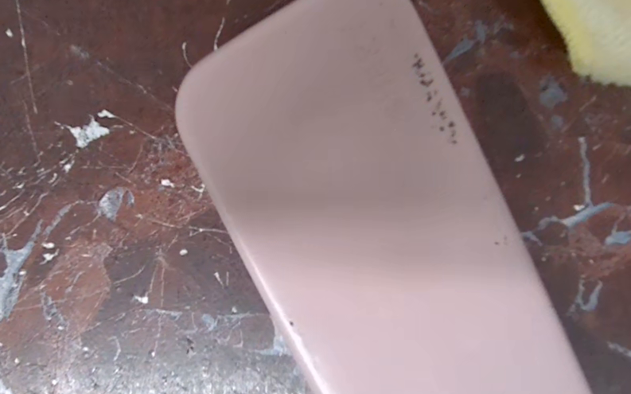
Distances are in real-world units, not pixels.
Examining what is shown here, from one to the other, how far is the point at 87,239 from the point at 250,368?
68 mm

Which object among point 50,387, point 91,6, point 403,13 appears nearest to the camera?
point 403,13

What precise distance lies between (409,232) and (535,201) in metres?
0.05

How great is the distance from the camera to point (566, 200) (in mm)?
177

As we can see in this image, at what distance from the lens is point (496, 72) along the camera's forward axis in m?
0.17

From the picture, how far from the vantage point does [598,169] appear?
0.18 m

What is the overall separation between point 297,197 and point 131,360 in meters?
0.09

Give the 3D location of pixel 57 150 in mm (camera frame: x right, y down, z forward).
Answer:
(-85, -14, 167)

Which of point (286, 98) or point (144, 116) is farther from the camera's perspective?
point (144, 116)

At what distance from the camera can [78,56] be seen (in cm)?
16.3

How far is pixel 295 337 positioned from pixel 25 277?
9.7 centimetres

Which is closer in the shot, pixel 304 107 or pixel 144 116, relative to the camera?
pixel 304 107

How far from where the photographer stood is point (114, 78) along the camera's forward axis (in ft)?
0.54

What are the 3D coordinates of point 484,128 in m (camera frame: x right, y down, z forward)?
(0.051, -0.020, 0.172)

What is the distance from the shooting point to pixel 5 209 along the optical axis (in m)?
0.17

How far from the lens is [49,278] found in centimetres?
17.5

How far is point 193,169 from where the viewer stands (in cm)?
17.0
